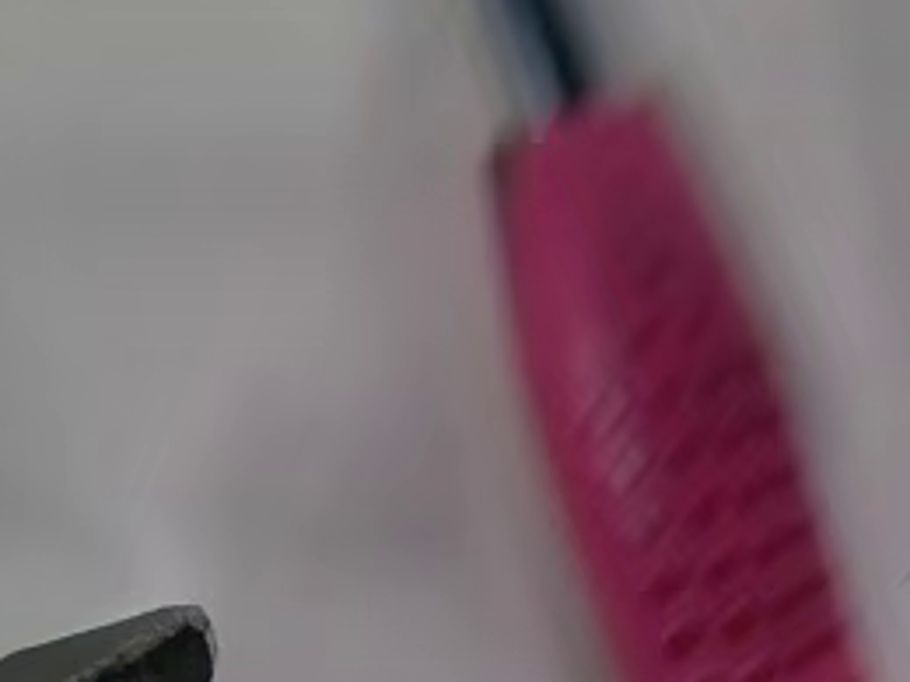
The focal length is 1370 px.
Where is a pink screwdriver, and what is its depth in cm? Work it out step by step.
Location: (670, 445)
Opposite edges: (563, 509), (794, 438)
Size in pixels = sqrt((794 - 563)^2 + (509 - 438)^2) = 242 px
Actual size: about 2.0 cm
Depth = focal length * actual size / size in pixels = 1370 * 2.0 / 242 = 11.3 cm
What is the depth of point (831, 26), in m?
0.110
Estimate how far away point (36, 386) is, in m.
0.098
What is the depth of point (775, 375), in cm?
11.0
